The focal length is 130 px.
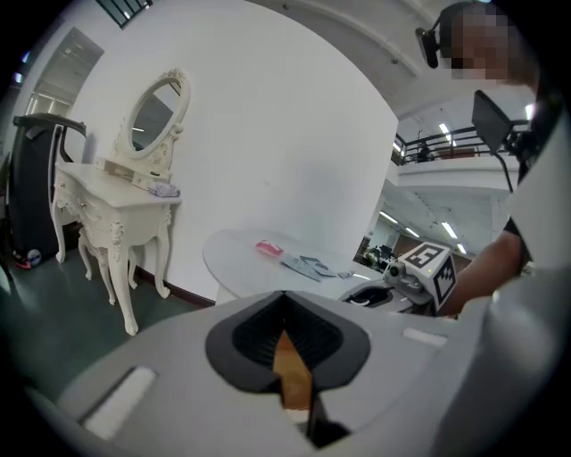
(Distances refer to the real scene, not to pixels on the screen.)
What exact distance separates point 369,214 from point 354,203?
0.163 m

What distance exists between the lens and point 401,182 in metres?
2.313

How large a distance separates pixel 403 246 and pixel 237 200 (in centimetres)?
704.8

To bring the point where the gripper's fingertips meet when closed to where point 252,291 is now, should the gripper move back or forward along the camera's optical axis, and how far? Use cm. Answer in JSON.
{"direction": "forward", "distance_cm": 14.3}

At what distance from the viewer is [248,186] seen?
0.728 meters

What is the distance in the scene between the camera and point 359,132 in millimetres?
733

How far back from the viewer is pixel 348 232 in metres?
0.873

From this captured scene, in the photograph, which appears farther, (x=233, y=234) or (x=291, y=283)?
(x=233, y=234)

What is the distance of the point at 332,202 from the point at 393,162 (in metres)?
2.834

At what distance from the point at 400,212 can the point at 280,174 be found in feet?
17.528

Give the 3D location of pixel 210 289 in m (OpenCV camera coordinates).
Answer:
(-0.524, 0.438, 0.838)

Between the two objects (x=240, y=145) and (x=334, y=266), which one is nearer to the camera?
(x=334, y=266)

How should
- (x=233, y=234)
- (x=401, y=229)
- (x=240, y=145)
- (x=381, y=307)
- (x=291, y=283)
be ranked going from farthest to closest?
1. (x=401, y=229)
2. (x=240, y=145)
3. (x=233, y=234)
4. (x=291, y=283)
5. (x=381, y=307)

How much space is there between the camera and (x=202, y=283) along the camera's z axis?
2.693 ft

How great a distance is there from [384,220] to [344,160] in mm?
5346

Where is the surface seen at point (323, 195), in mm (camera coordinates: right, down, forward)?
(239, -201, 794)

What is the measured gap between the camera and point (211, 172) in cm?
68.3

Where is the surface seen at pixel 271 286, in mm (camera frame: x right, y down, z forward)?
(-29, 135, 297)

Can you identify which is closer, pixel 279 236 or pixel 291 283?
pixel 291 283

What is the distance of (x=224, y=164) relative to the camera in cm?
68.3

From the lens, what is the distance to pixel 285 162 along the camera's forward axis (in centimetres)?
72.5

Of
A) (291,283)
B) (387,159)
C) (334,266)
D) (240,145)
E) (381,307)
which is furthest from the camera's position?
(387,159)

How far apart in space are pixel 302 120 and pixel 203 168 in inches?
25.18

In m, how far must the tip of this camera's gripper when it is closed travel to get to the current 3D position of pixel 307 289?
0.257

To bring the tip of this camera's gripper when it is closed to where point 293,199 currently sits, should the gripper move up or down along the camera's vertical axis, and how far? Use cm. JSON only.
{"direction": "up", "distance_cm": 22.0}

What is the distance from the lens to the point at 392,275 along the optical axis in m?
0.182

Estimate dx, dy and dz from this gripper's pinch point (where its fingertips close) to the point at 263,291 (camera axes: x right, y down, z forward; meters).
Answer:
(-0.051, 0.081, 0.158)
